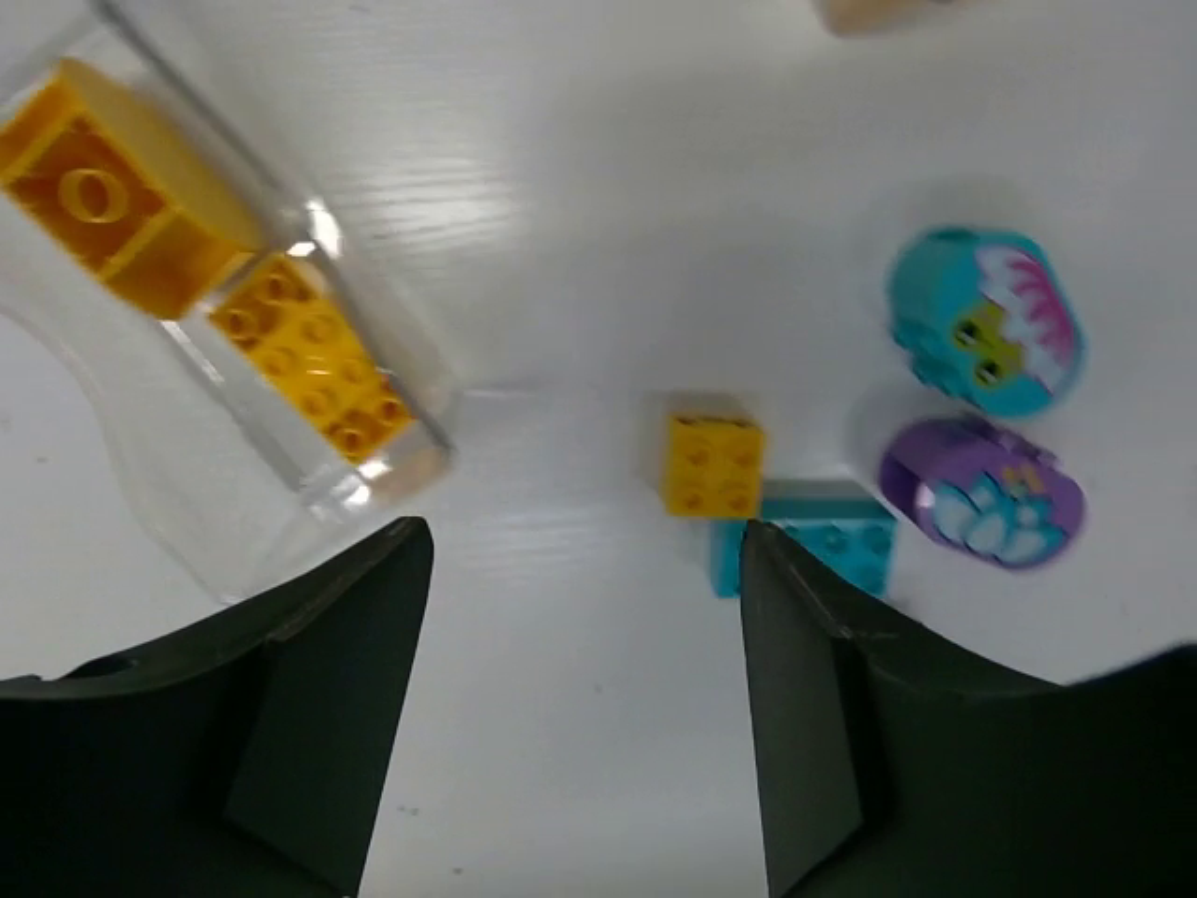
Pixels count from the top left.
With y measured upward from the image's bottom edge, which of the purple lego seen at (982, 491) or the teal oval lego seen at (982, 317) comes first when sorting by y descending? Answer: The teal oval lego.
If the robot must leave behind whichever item appears nearer the bottom of the photo, which of the teal oval lego seen at (982, 317) or the purple lego seen at (982, 491) does it take? Answer: The teal oval lego.
